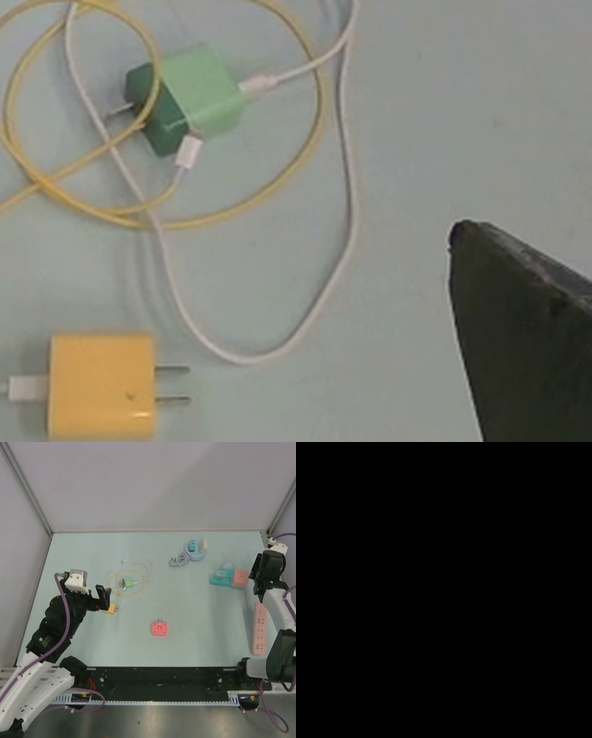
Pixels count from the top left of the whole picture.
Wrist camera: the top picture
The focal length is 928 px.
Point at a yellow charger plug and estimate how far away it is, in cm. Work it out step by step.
Location: (102, 383)
Endpoints: (8, 388), (157, 388)
Span in pixels = 157 - 8 = 149 px
Real span ~ 6.1 cm
Depth = focal length * real span / span in pixels = 928 * 6.1 / 149 = 38.0 cm
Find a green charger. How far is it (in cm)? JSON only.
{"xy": [193, 95], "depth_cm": 43.5}
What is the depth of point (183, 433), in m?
0.383
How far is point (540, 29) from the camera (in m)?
0.509
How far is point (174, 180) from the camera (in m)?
0.435
